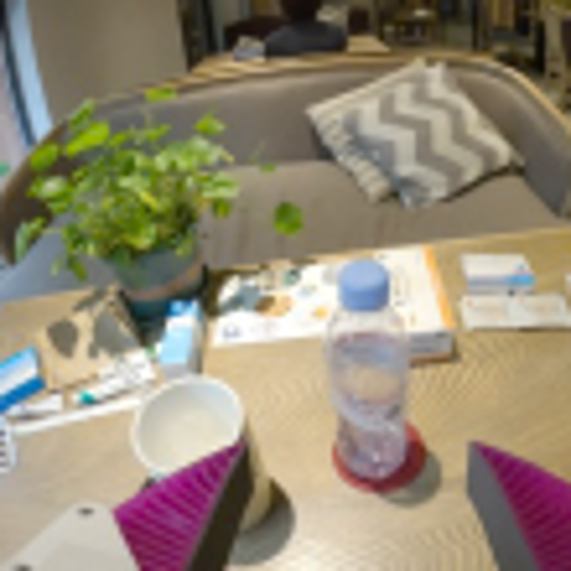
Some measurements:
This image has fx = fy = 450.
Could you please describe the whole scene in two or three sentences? A wooden table stands in front of a curved, grey-brown sofa on which a zigzag-patterned cushion rests. On the table are a leafy potted plant, a pale cup, a clear bottle with a blue cap on a red coaster, and several boxes and packets. Two magenta gripper fingers extend into view from the bottom, and a person is partly visible in the background.
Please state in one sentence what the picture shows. The picture shows a wooden table holding a potted plant, a cup, a clear bottle with a blue cap and various small boxes, with a cushioned sofa behind it.
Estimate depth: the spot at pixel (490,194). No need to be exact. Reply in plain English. The spot at pixel (490,194) sits about 117 cm away.
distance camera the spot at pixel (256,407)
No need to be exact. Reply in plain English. Looks like 48 cm.
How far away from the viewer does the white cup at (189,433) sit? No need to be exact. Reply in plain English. About 35 cm.
